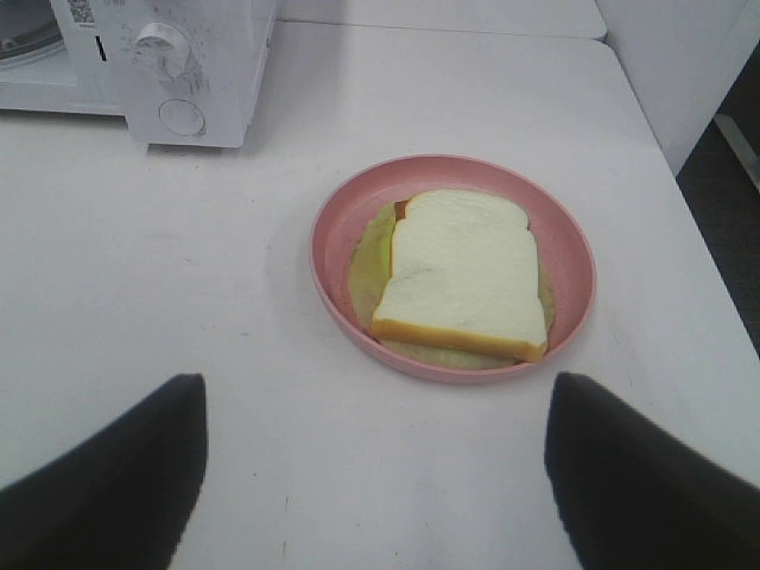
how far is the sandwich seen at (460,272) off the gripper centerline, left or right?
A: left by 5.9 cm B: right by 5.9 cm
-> B
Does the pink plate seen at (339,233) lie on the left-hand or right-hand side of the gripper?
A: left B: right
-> A
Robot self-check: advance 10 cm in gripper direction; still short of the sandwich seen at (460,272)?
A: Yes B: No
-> A
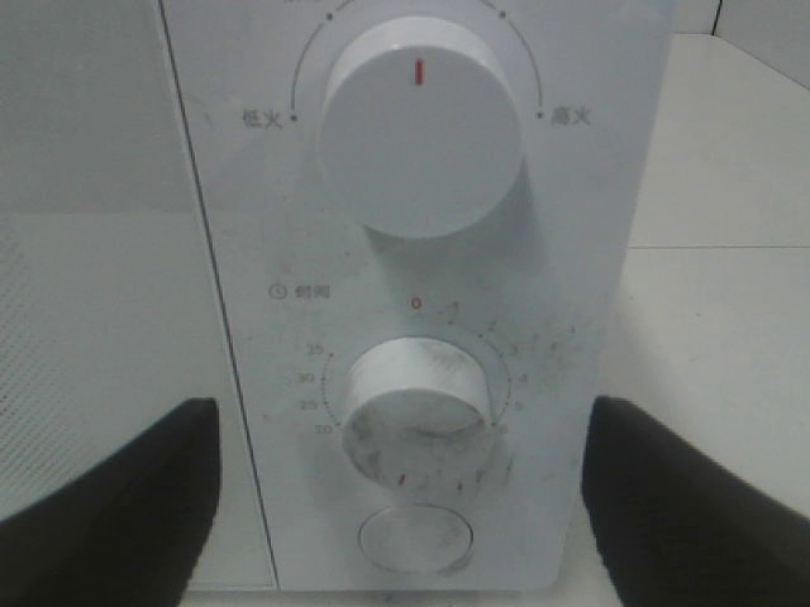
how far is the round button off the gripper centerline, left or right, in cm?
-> Right by 0.5 cm.
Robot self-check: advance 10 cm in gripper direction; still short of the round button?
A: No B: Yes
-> A
